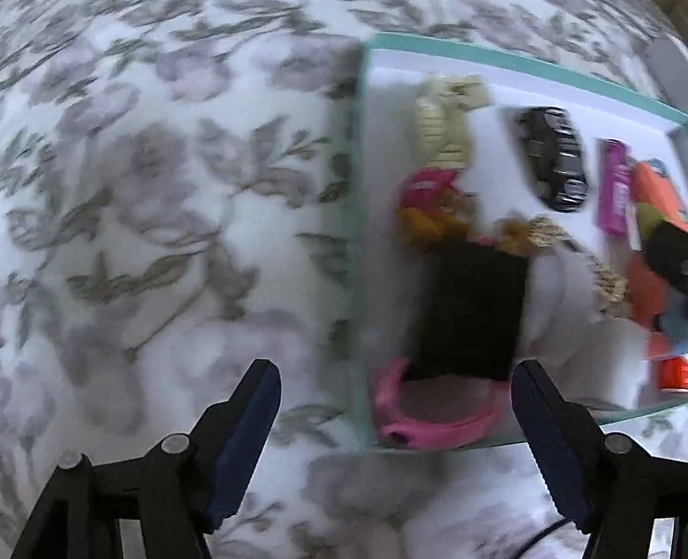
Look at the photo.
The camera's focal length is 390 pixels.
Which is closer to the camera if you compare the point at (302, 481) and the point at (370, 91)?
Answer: The point at (302, 481)
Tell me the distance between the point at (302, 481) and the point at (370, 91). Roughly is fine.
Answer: Around 216 mm
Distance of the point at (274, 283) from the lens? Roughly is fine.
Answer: Around 187 mm
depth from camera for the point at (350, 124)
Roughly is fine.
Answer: Around 214 mm
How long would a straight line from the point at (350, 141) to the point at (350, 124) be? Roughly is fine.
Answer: Around 13 mm
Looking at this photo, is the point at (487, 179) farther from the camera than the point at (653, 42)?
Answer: No
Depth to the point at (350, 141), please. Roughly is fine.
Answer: Around 210 mm
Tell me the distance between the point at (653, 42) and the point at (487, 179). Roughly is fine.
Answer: Around 296 mm
